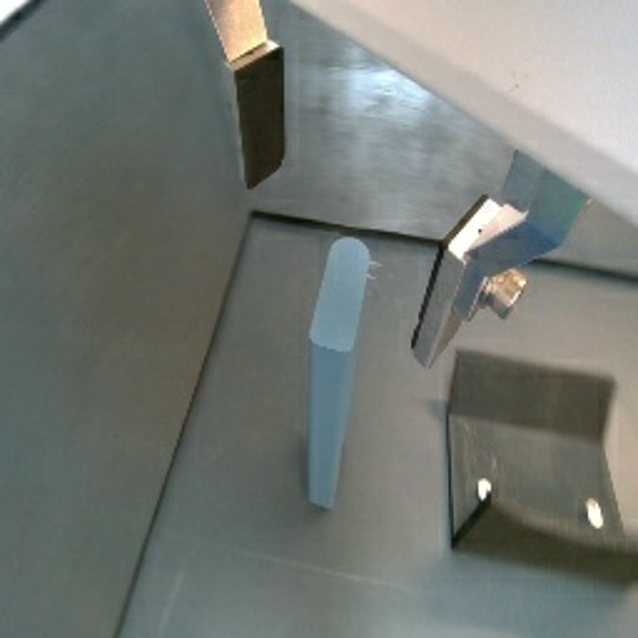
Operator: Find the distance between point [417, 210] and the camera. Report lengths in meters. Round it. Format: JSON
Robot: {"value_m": 0.40}
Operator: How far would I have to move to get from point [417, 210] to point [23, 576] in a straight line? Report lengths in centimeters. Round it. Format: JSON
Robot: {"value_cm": 37}
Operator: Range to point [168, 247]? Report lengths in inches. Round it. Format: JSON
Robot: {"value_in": 13}
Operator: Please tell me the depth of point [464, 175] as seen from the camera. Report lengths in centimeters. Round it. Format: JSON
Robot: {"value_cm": 39}
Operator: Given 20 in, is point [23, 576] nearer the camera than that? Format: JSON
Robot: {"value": true}
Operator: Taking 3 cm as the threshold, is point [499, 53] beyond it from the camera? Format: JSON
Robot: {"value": true}
